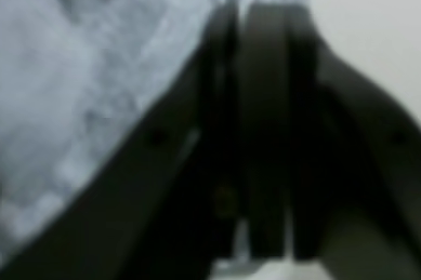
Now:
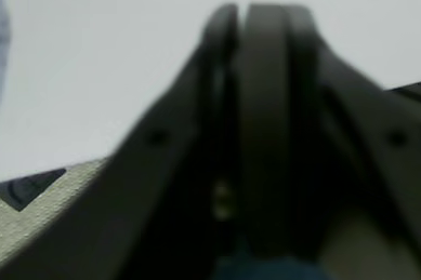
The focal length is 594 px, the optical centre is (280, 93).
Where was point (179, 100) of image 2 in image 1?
on the gripper
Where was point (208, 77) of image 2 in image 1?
on the gripper
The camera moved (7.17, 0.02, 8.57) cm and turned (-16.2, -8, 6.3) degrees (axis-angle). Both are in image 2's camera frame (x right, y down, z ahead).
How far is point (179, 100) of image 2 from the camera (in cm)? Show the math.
In image 1: it moves with the camera, so can't triangulate
Depth by eye ~ 9.1 cm
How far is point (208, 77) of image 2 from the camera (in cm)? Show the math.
In image 1: it moves with the camera, so can't triangulate
Depth by eye ~ 9.6 cm
